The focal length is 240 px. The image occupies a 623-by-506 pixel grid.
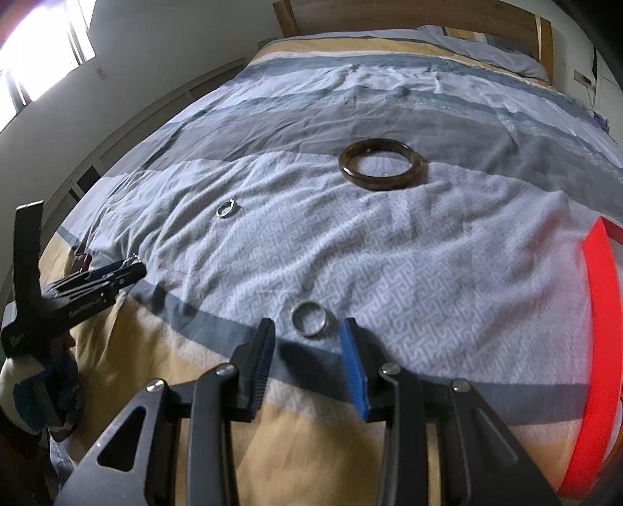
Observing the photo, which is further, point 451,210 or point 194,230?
point 194,230

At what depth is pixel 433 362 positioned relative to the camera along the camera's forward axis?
99mm

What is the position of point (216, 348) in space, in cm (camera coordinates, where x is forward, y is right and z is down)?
(13.2, -5.7, 5.4)

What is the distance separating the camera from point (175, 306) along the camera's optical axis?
6.23 inches

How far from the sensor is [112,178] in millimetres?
426

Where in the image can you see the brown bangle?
[381, 163]

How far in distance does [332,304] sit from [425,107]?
325mm

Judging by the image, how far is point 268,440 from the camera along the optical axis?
9.5cm

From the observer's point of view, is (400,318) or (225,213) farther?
(225,213)

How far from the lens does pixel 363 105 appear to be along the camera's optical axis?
0.950 feet

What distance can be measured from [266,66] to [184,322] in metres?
1.157

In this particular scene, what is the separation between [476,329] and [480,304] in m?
0.016

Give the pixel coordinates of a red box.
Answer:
[601, 349]

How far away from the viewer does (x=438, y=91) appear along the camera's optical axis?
0.311 m

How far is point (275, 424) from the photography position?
0.329 ft

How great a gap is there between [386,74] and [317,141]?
1.316 feet

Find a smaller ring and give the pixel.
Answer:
(225, 208)

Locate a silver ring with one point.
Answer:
(309, 317)

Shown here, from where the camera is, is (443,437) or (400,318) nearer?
(443,437)

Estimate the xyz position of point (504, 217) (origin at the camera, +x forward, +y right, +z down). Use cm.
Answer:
(13.6, 15.2, -3.4)

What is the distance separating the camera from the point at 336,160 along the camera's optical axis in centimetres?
21.4
